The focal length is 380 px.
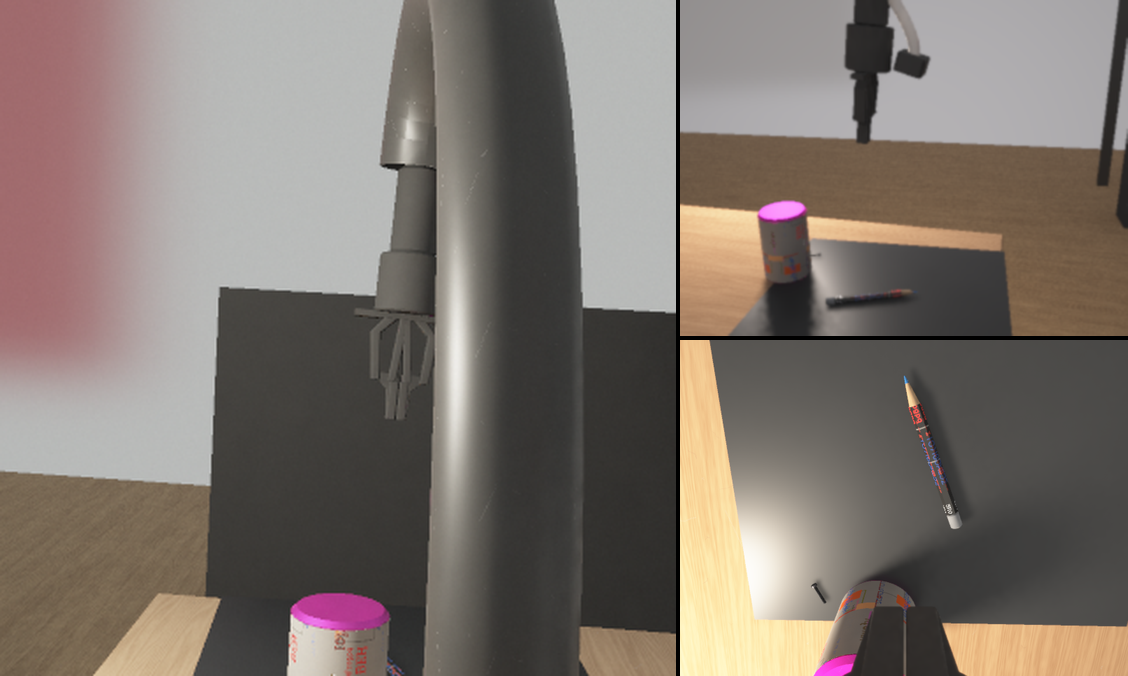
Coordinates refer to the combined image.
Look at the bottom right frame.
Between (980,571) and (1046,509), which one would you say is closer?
(1046,509)

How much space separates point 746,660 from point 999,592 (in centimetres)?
26.9

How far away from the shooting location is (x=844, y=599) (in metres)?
0.35

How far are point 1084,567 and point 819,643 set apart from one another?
26.4 centimetres

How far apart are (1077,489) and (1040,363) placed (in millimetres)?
108

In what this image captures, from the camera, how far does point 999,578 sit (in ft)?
1.15

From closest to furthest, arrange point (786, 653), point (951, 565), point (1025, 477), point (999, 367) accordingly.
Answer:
point (999, 367) → point (1025, 477) → point (951, 565) → point (786, 653)

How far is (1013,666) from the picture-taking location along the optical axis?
0.38 metres

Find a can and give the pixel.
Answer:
(856,622)

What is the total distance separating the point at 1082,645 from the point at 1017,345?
0.28 m

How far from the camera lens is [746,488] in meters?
0.34

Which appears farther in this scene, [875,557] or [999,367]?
[875,557]

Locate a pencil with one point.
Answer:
[933,458]

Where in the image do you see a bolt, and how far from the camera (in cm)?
(818, 592), 36.2 cm

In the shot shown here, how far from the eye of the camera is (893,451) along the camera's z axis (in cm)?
32.0

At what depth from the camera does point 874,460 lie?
0.32 metres

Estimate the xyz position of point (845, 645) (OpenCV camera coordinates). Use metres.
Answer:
(-0.041, 0.097, 0.269)

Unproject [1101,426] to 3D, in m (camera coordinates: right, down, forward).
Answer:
(0.157, -0.065, 0.304)

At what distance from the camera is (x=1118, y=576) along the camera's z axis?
1.127ft

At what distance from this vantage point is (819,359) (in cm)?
30.1
